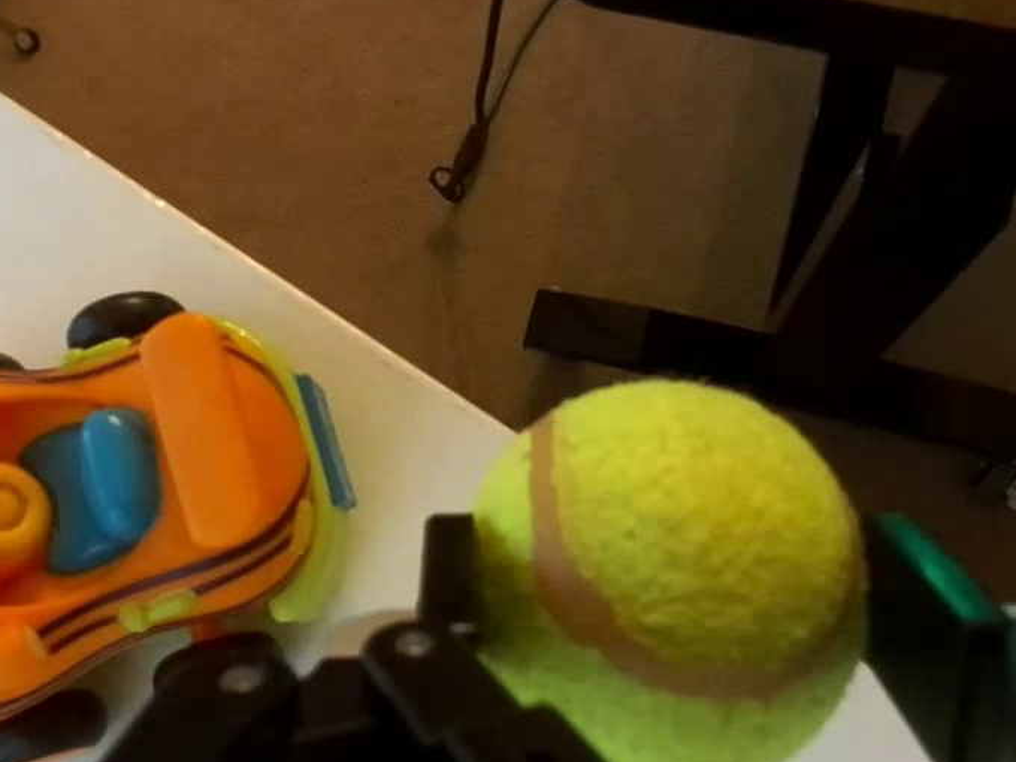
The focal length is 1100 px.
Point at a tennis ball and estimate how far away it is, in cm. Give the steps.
Location: (668, 537)
Endpoints: (506, 451), (839, 700)
Apparent size = √((839 - 506)² + (700 - 451)²) = 416 px
True size ≈ 5.7 cm
Depth = focal length · true size / apparent size = 1100 · 5.7 / 416 = 15.1 cm
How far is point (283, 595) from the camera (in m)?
0.239
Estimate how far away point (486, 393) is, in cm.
140.0
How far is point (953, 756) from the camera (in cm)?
13.7
